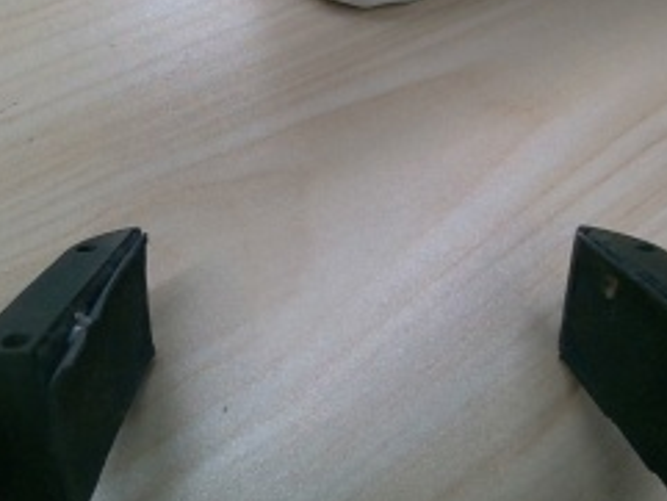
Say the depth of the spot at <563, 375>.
about 10.8 cm
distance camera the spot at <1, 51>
about 13.3 cm
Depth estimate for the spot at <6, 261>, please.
about 11.0 cm
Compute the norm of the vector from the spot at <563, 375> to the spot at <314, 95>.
about 7.5 cm
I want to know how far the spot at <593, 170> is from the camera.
about 12.7 cm
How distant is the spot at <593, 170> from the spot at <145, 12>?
about 10.8 cm
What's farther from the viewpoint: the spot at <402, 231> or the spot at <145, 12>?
the spot at <145, 12>
